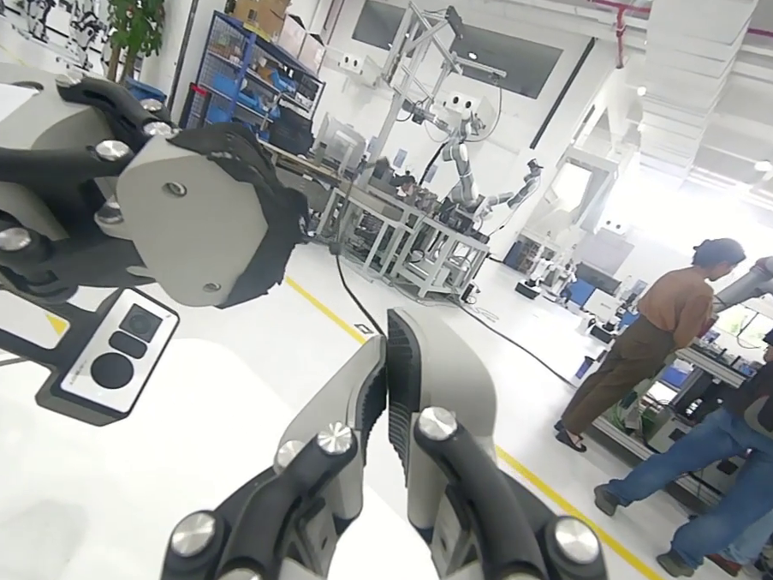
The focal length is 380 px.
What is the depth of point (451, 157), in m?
3.507
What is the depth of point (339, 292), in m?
3.195
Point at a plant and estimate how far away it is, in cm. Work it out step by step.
Pixel: (136, 4)
Edge pixels: (109, 6), (164, 6)
Span in pixels = 164 - 109 = 55 px
True span ≈ 54.3 cm
Distance from the camera = focal length * true span / span in pixels = 380 * 54.3 / 55 = 375.2 cm
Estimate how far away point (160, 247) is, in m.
0.119
